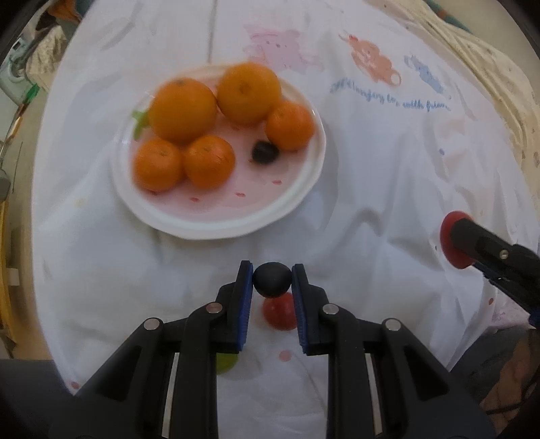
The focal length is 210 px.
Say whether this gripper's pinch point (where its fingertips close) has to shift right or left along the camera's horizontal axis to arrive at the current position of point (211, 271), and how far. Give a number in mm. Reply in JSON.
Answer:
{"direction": "left", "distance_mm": 46}

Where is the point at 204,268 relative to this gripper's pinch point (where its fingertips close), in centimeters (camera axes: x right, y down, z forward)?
(-5.1, 0.6, 2.2)

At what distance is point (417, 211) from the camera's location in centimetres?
18.4

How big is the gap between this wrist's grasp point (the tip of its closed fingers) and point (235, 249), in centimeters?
4.2

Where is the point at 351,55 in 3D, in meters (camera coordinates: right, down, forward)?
(0.125, -0.252, 0.234)

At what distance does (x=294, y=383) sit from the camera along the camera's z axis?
0.130m

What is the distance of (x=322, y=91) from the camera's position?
0.209m

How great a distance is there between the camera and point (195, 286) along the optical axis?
0.485ft

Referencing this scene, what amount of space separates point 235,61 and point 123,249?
24.4 cm

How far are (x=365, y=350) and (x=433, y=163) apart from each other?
257mm

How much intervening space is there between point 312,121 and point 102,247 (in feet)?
0.687

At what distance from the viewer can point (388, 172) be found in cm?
19.2

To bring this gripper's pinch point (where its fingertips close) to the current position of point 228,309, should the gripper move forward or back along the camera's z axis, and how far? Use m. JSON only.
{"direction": "back", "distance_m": 0.053}

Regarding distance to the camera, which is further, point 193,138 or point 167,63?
point 167,63

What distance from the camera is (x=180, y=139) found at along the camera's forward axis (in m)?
0.158

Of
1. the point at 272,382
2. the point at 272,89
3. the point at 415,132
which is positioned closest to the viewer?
the point at 272,382

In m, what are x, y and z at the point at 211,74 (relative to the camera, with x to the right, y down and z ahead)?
(-0.066, -0.157, 0.185)

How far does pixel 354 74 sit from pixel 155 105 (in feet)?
0.820

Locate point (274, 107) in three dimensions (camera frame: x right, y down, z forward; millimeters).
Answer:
(3, -96, 165)

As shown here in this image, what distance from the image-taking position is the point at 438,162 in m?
0.203

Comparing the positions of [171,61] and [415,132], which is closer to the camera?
[171,61]

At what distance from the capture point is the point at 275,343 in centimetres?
14.4

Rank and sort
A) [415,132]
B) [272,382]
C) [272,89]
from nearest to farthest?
[272,382] → [272,89] → [415,132]

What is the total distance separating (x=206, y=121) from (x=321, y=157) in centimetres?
10.3

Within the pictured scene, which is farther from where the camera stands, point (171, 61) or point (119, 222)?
point (171, 61)

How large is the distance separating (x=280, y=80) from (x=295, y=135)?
8.3 cm

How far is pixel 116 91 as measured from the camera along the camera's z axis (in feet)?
0.533
